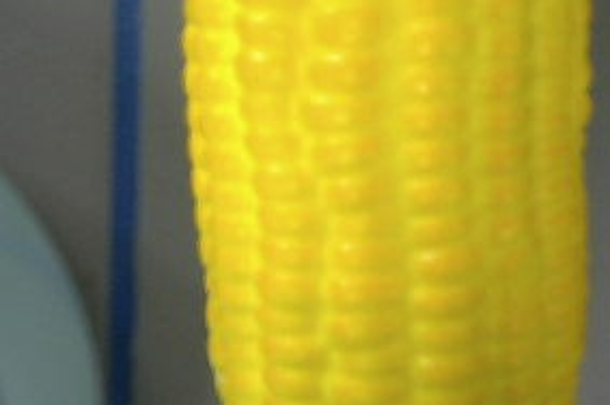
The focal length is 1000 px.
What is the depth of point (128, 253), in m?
0.36
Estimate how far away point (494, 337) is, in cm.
11.9
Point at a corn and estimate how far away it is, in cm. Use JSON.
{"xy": [384, 44], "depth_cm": 11.2}
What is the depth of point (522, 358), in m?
0.12
